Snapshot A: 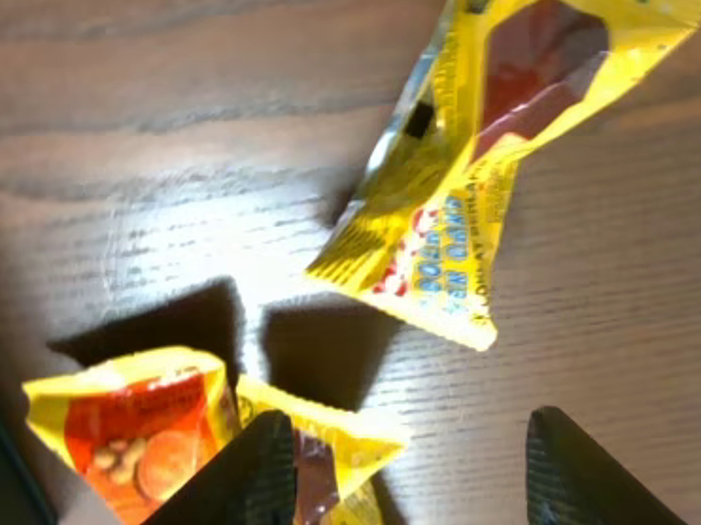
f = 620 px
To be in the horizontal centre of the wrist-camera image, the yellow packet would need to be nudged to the left.
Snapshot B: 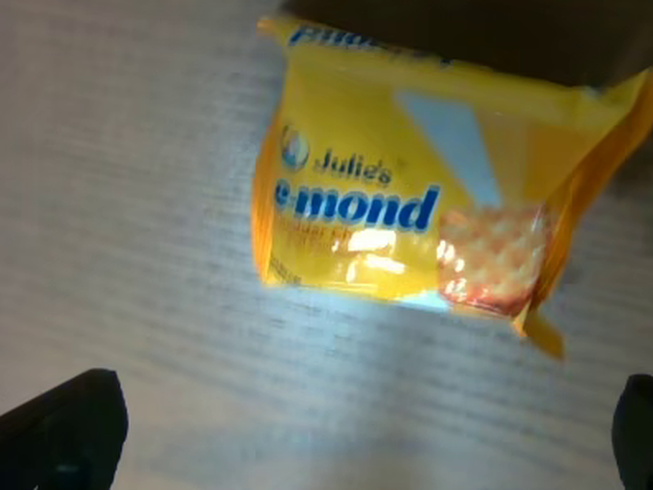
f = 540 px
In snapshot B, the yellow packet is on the right.
